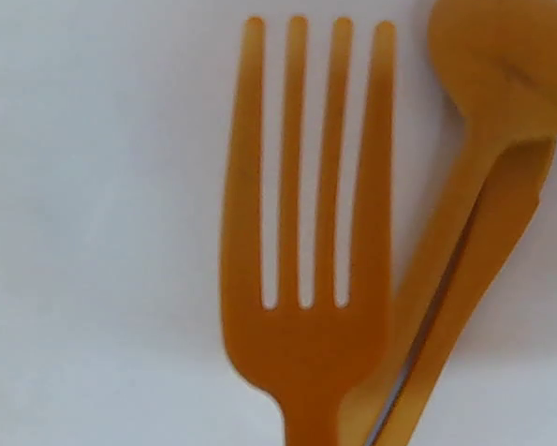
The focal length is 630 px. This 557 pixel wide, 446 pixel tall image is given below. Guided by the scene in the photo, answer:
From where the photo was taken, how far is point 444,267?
5.30 inches

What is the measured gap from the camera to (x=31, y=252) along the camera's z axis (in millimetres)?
139

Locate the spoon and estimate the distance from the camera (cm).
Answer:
(512, 56), 13.2 cm

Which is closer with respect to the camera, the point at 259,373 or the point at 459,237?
the point at 259,373

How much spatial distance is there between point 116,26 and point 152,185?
0.040 m

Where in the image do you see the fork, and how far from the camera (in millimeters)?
(306, 328), 87 millimeters

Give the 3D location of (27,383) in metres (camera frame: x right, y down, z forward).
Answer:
(-0.060, 0.037, 0.138)

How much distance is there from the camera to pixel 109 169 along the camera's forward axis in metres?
0.140

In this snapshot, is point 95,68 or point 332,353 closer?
point 332,353

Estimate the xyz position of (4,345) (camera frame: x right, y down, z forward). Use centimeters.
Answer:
(-6.6, 2.7, 13.8)

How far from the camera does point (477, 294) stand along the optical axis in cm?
13.5

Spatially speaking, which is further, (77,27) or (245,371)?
(77,27)

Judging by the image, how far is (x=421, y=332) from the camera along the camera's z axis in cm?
13.6

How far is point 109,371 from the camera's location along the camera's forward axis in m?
0.138

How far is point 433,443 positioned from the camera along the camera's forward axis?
13.5 cm

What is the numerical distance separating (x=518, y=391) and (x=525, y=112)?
64 mm

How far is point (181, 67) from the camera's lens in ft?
0.461

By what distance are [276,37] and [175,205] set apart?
45 millimetres
